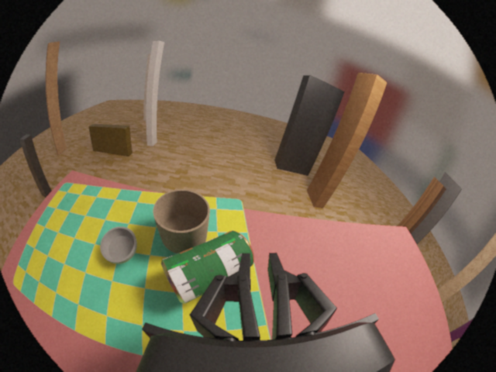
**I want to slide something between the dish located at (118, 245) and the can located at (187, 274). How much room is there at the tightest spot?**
0.058 m

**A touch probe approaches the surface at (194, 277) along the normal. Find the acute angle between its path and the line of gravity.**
28°

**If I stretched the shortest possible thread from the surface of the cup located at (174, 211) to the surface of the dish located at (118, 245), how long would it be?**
0.043 m

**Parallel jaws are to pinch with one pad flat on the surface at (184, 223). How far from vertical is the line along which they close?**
0°

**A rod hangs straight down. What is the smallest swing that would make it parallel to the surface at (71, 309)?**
90°

